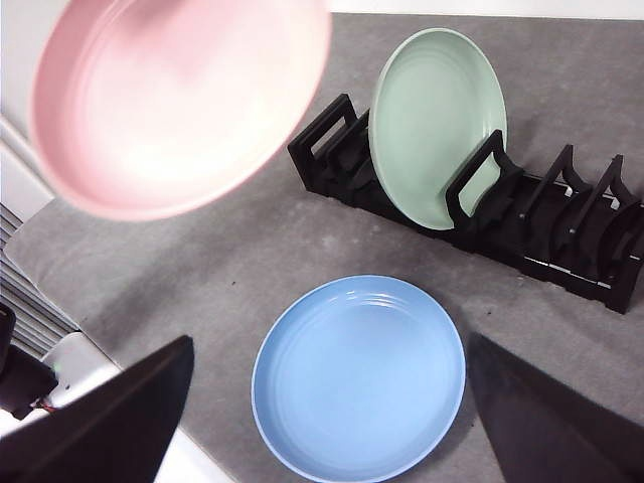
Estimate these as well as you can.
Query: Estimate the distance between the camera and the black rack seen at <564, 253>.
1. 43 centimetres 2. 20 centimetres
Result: 1
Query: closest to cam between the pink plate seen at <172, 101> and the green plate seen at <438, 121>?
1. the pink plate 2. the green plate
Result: 1
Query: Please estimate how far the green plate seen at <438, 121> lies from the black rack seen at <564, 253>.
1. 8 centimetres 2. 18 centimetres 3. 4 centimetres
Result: 2
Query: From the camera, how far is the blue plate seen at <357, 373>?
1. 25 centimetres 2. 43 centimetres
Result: 2
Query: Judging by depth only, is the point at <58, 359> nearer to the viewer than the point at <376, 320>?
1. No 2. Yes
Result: 1
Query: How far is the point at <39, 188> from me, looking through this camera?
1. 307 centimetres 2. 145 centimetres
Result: 2
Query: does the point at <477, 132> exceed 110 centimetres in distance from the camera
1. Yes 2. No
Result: 2
